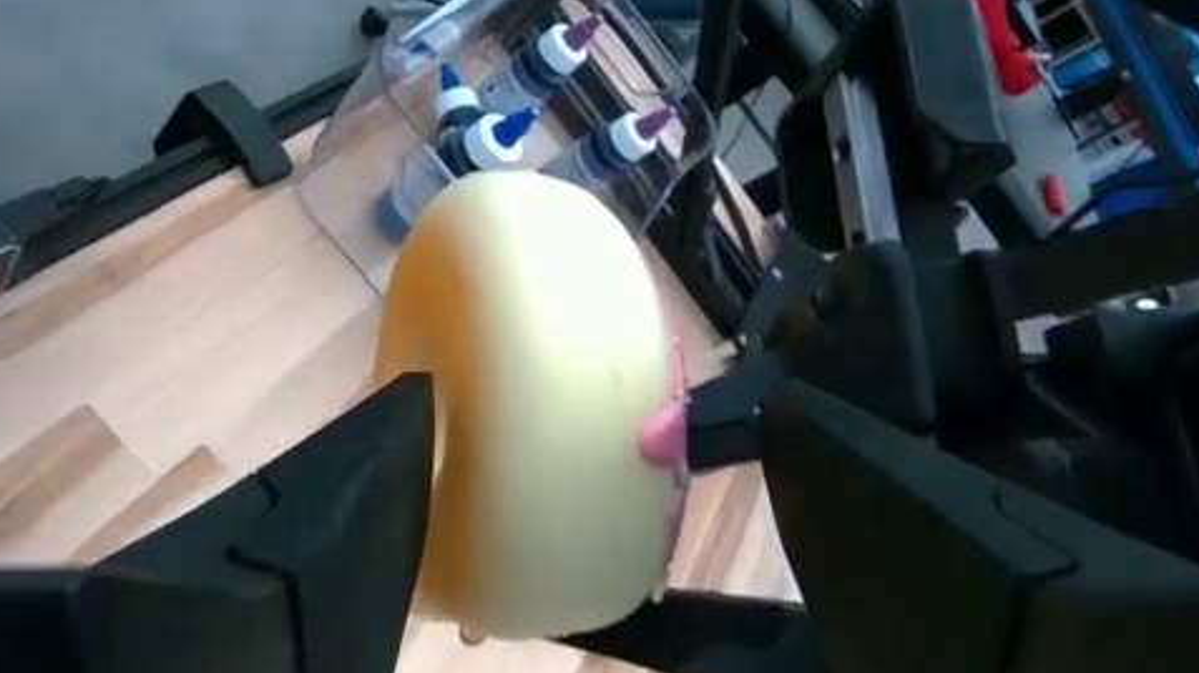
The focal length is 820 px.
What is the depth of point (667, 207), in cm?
64.7
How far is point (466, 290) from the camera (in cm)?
11.1
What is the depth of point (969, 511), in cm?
6.8
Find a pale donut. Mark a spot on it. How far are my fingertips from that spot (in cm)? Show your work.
Where the fingertips would meet: at (602, 411), depth ~ 10.9 cm
Pale donut: at (526, 305), depth ~ 10.5 cm
Forward = object depth - fingertip depth = 10.5 - 10.9 = -0.4 cm
Right of the fingertips ~ -1.0 cm
Down from the fingertips ~ -1.4 cm
Total distance = sqrt(forward**2 + right**2 + down**2) = sqrt((-0.4)**2 + (-1.0)**2 + (-1.4)**2) = 1.8 cm
